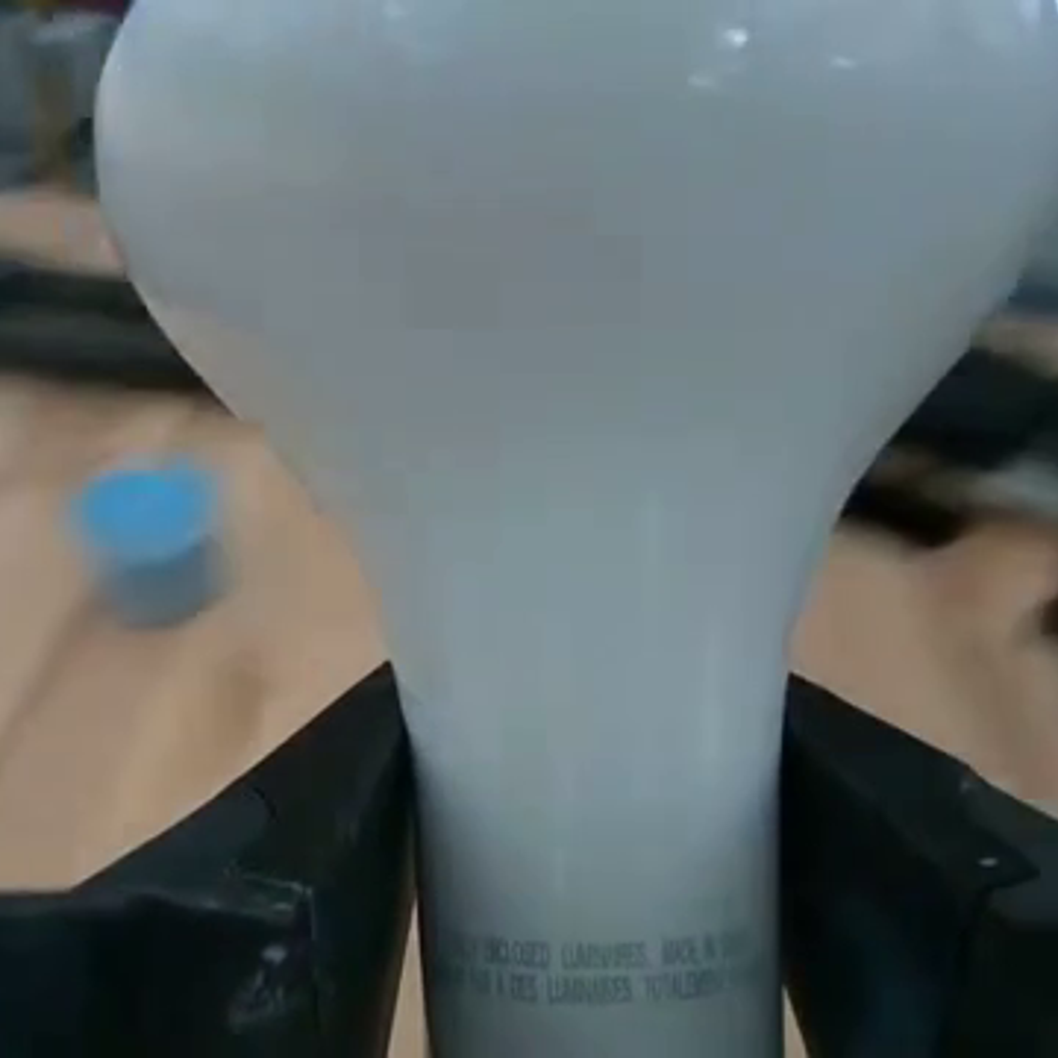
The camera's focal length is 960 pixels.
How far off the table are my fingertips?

17.6 cm.

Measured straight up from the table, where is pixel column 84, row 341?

1.9 cm.

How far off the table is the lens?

26.4 cm.

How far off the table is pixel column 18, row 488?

0.0 cm.

